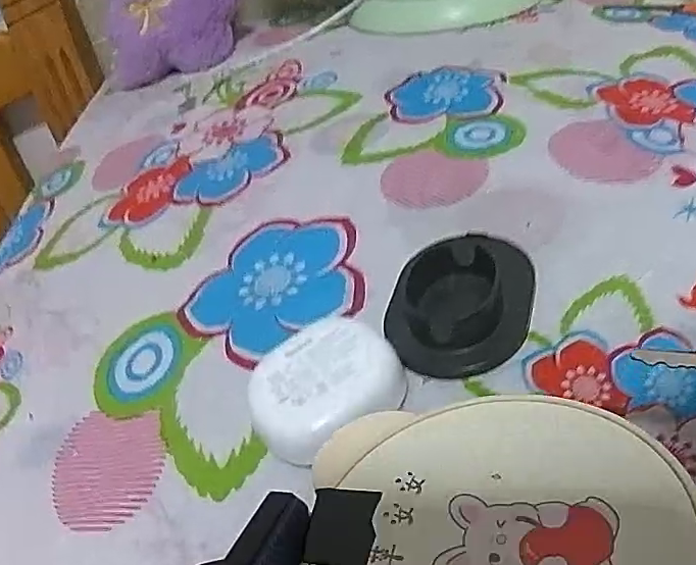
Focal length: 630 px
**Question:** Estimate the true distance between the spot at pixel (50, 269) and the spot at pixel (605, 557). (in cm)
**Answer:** I'd say 34.4 centimeters.

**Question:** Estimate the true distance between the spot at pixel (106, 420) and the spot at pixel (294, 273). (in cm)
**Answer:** I'd say 10.3 centimeters.

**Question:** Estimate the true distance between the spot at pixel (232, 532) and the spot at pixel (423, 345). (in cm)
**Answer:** I'd say 9.2 centimeters.

